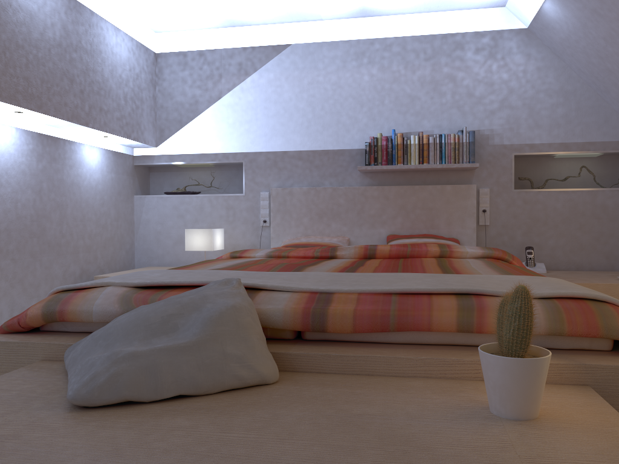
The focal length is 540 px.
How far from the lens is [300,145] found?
4.51 metres

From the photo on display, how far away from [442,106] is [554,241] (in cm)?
137

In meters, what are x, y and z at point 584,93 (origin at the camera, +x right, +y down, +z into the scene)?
(2.10, -1.06, 4.10)

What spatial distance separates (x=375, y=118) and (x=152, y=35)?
6.82 feet

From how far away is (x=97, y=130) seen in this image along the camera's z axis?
383cm

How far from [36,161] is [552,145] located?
3.73m

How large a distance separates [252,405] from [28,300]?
2832mm

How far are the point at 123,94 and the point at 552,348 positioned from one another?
3717mm

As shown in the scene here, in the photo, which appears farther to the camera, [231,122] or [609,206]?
[231,122]

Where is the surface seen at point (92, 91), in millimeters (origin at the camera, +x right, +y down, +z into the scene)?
(-1528, -991, 3779)

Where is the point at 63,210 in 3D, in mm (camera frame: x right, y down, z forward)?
(-1745, -152, 3807)

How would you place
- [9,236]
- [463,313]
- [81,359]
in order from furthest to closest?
[9,236] → [463,313] → [81,359]

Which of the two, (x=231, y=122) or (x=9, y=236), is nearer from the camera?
(x=9, y=236)

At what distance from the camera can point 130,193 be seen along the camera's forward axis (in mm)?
4729

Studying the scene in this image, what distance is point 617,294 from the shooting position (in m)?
3.22

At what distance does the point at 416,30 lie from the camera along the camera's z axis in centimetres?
432

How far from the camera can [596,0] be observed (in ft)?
10.4

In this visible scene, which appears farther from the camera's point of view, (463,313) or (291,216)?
(291,216)

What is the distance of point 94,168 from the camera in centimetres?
418

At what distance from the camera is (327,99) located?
14.6ft

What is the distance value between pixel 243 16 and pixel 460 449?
13.4ft

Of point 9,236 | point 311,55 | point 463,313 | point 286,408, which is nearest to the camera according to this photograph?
point 286,408

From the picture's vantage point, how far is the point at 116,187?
14.8 ft
